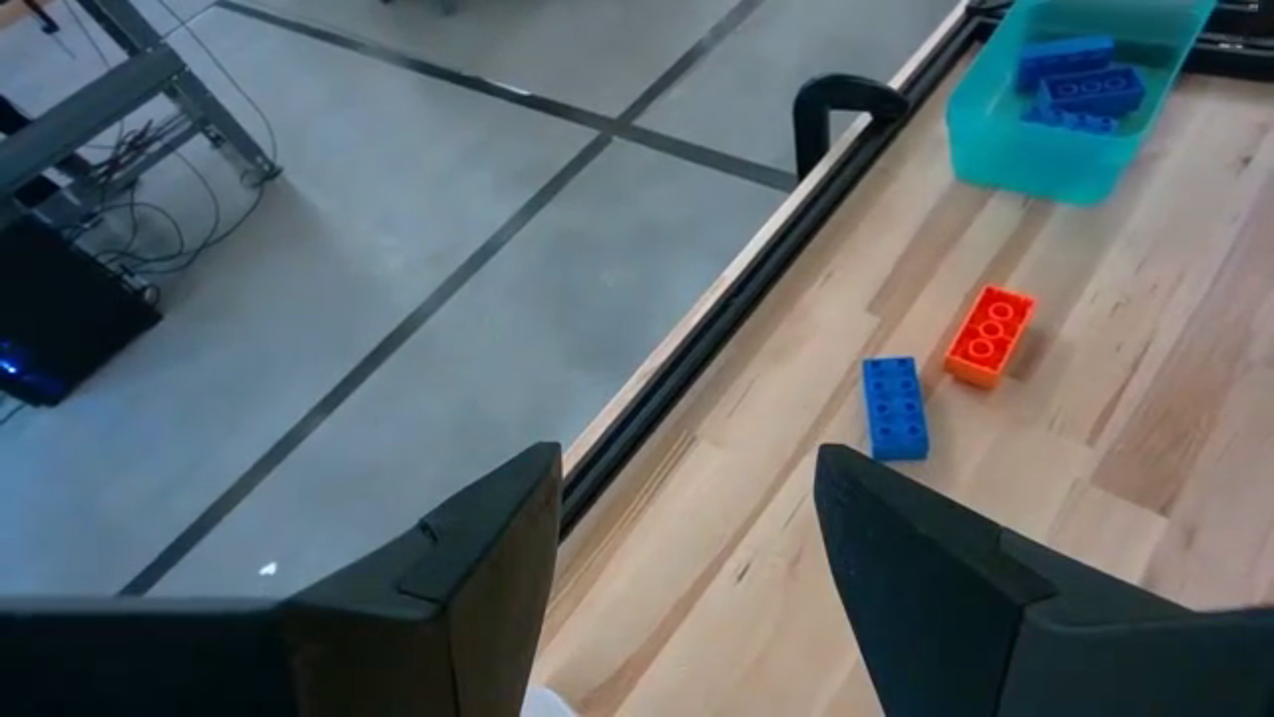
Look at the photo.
Suppose the red-orange block located at [992, 327] gets bumped rightward in the photo. Does that move it toward the centre? no
Would the horizontal pixel coordinate of the centre be larger than that of the blue block located at [890, 385]? no
